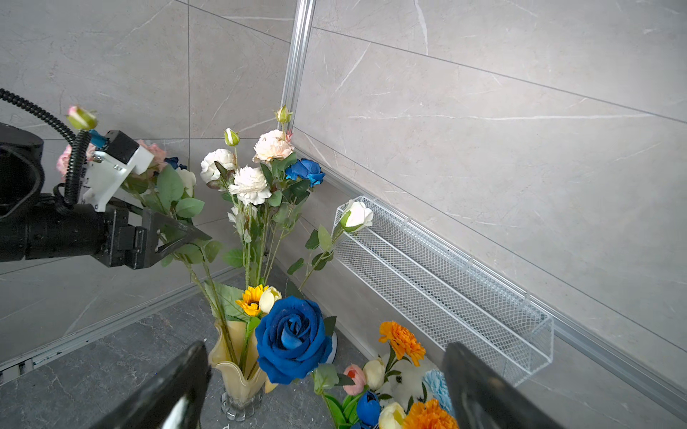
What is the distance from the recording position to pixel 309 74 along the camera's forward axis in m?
0.685

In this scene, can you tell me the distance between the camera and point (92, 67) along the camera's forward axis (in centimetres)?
42.0

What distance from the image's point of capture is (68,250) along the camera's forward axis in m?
0.258

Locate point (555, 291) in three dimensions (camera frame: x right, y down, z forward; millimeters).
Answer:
(406, 129, 433)

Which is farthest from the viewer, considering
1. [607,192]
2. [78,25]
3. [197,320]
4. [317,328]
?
[197,320]

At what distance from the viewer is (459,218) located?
1.669 ft

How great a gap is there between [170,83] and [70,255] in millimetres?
396

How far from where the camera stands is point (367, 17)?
1.776ft

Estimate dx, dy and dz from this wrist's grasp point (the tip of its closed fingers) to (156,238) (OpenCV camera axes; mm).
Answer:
(-217, -23, 203)

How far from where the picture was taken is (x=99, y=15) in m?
0.399

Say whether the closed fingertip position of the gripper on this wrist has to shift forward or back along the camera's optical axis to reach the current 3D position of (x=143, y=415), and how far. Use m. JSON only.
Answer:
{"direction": "back", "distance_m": 0.036}

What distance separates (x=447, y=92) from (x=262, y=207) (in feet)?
1.362

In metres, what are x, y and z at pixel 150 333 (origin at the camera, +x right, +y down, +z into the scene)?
(-0.462, 0.285, 0.617)

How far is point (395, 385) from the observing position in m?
0.398

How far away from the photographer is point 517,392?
0.220ft

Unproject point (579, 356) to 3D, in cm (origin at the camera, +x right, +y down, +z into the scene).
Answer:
(44.4, 23.6, 42.8)

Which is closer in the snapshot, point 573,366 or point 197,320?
point 573,366

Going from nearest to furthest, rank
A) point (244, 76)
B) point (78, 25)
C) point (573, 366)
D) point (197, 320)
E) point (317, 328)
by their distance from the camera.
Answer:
point (317, 328) < point (78, 25) < point (573, 366) < point (244, 76) < point (197, 320)

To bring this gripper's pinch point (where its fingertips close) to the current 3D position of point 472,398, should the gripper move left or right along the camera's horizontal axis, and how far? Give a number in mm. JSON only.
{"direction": "right", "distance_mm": 47}

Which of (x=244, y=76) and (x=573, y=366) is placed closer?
(x=573, y=366)

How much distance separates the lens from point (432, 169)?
20.50 inches

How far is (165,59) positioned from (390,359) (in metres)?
0.683

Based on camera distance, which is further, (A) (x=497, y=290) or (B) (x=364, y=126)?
(B) (x=364, y=126)

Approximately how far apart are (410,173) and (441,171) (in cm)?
6.8

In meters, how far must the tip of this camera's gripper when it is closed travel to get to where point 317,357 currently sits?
0.132

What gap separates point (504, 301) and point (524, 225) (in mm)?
142

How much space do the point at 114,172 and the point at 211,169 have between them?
0.171m
